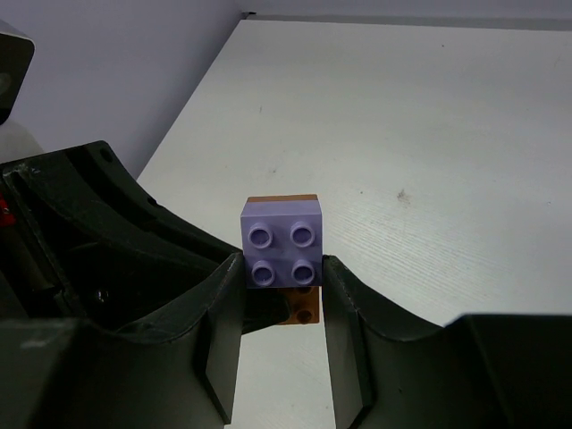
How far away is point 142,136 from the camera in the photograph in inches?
27.78

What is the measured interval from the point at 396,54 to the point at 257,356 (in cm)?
45.2

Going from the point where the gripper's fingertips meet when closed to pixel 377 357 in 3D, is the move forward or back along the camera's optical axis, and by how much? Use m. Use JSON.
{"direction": "back", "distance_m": 0.093}

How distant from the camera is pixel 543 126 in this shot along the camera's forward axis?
1.221 ft

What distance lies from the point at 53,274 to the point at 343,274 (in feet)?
0.357

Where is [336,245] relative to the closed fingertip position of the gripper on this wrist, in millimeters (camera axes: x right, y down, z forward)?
(65, 18, 280)

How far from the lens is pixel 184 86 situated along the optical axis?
0.737 metres

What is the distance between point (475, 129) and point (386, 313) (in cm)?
39.9

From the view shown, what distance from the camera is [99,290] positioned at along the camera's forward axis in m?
0.144

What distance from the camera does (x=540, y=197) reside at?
348 mm

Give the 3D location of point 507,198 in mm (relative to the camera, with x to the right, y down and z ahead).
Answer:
(232, -15, 361)

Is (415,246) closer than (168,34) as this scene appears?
Yes

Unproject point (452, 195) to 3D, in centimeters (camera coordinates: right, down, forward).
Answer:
(18.8, -2.0, 38.9)

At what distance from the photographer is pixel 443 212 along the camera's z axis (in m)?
0.386

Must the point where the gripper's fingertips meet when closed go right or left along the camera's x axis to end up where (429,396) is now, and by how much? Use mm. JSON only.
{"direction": "right", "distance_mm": 18}

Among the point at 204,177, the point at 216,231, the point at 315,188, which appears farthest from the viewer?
the point at 204,177

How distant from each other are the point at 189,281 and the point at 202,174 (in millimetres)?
462

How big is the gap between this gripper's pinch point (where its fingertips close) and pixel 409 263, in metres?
0.271

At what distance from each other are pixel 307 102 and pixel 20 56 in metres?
0.447

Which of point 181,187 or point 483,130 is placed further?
point 181,187

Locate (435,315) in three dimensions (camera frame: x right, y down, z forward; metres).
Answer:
(0.152, 0.103, 0.349)

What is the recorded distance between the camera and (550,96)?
0.382m

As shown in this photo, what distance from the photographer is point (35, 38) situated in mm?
526

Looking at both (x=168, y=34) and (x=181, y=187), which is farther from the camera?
(x=168, y=34)

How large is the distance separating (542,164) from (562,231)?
0.075 m

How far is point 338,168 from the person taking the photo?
472 millimetres

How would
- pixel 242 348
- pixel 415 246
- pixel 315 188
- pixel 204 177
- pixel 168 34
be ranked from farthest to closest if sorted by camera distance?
pixel 168 34 → pixel 204 177 → pixel 315 188 → pixel 242 348 → pixel 415 246
